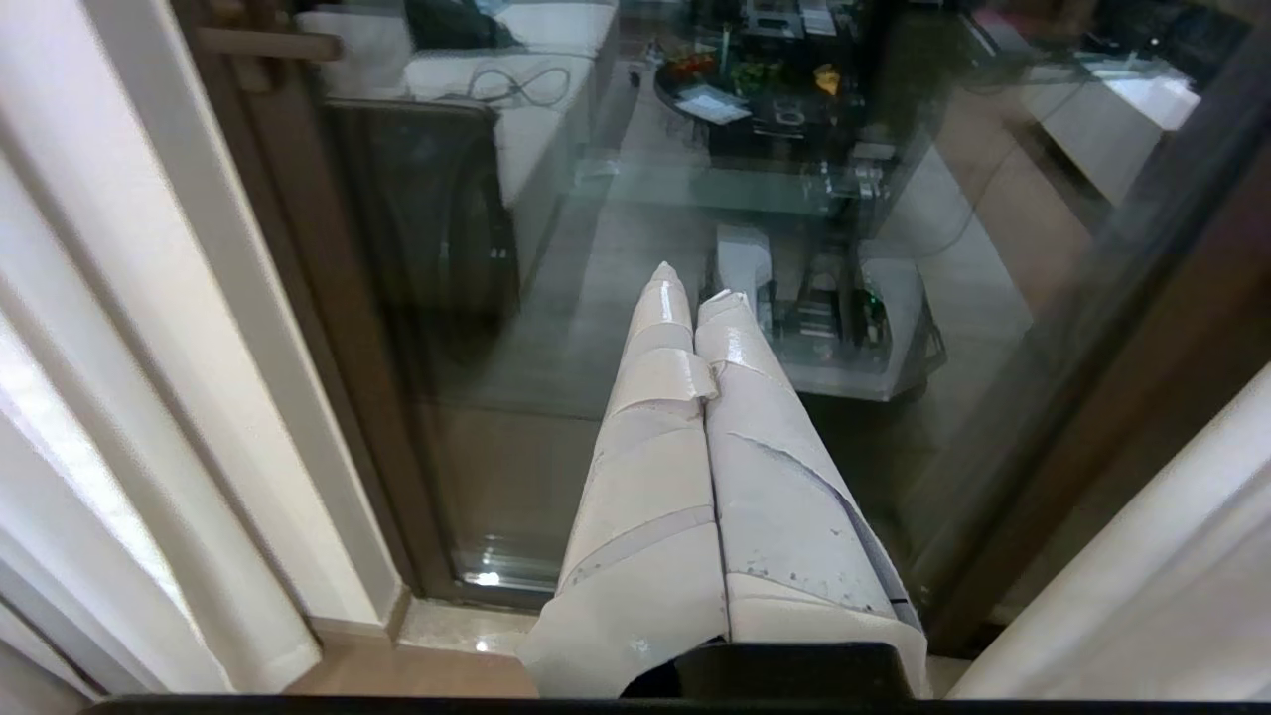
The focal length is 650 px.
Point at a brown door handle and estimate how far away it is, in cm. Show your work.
Location: (249, 43)
Endpoints: (199, 39), (343, 49)
Span in pixels = √((343 − 199)² + (49 − 39)²) = 144 px
True span ≈ 10.8 cm
Distance = focal length × true span / span in pixels = 650 × 10.8 / 144 = 48.8 cm
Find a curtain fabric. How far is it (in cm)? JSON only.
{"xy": [125, 544], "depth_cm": 60.6}
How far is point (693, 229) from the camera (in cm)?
61.5
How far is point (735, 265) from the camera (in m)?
0.641
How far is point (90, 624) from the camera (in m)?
0.699
